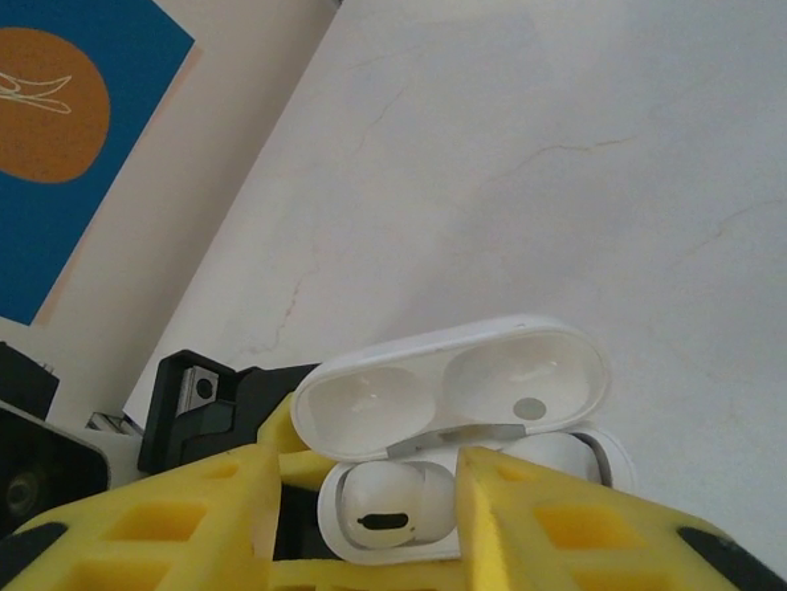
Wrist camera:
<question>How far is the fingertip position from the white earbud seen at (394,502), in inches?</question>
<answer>0.3 in</answer>
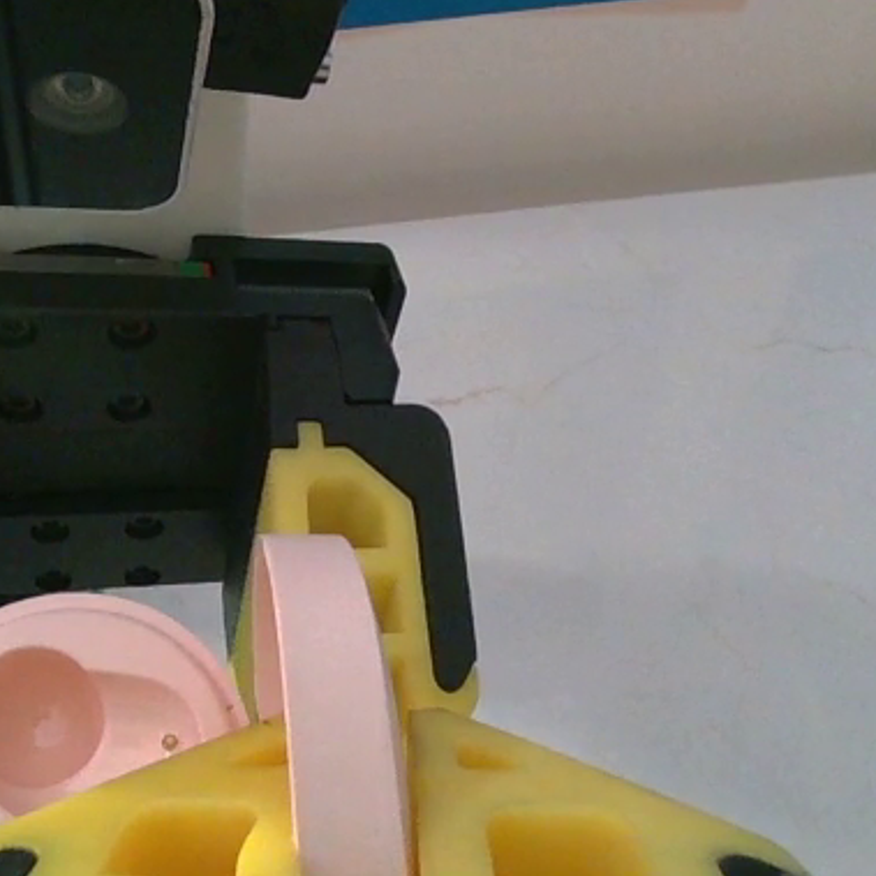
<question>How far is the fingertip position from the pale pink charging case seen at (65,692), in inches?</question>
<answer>1.4 in</answer>
